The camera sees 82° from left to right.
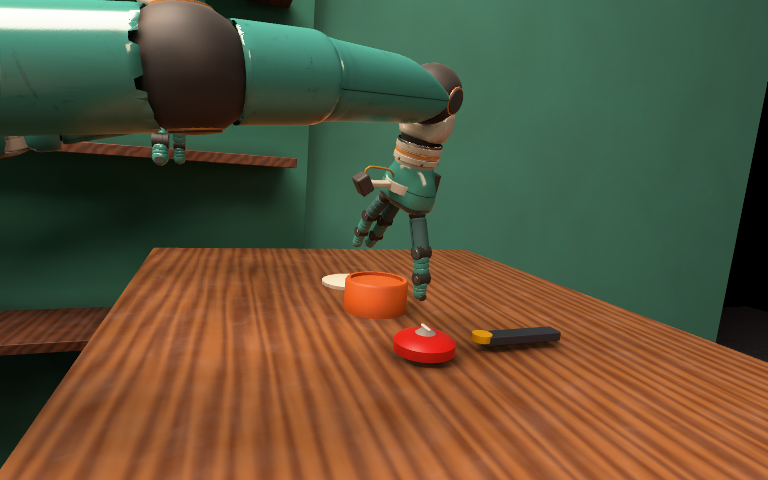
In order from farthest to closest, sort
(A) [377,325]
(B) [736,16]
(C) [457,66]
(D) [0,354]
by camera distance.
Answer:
(B) [736,16] → (C) [457,66] → (D) [0,354] → (A) [377,325]

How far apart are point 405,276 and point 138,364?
0.628 meters

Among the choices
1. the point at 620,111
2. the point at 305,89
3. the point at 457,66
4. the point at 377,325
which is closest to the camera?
the point at 305,89

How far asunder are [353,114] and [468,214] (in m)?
1.325

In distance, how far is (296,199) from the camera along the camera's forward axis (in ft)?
4.550

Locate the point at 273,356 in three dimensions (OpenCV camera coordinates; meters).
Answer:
(-0.140, 0.147, 0.564)

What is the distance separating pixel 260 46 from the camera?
12.69 inches

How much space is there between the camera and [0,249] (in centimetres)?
114.6

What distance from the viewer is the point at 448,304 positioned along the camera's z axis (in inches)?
33.26

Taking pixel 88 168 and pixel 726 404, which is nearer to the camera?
pixel 726 404

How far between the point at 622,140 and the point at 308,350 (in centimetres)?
179.8

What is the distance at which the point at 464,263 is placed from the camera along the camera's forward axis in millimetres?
1250

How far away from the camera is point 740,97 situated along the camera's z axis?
6.850 ft

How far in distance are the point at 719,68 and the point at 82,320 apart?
263.5 cm

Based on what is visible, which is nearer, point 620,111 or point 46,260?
point 46,260

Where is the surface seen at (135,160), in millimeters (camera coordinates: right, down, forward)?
(-679, -217, 1217)

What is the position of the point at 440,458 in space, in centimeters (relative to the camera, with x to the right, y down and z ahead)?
(4.9, 19.0, 38.6)

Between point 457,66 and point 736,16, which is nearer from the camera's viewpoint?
point 457,66

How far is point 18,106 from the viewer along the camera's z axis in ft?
0.923

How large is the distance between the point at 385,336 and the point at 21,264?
1082 mm

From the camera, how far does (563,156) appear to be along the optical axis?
179.3 cm

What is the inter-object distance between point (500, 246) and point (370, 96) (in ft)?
4.747

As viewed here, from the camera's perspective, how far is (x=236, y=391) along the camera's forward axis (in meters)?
0.472
